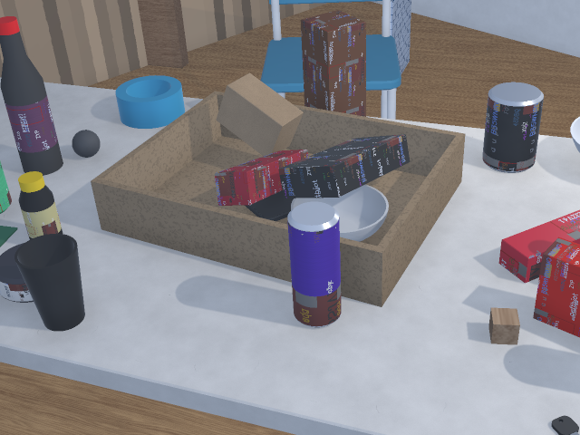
The spot at 517,111 and the cup near 54,280: which is further from the camera? Between the spot at 517,111 and the cup near 54,280, the more distant from the lens is the spot at 517,111.
how far the cup near 54,280 from the can near 512,127 The distance of the cup near 54,280 from the can near 512,127 is about 631 mm.
What is the depth value of the can near 512,127? The can near 512,127 is at a depth of 1060 mm.
Estimate how far from the lens the bottle near 27,104 is. The distance from the camera to the bottle near 27,104 is 1108 mm.
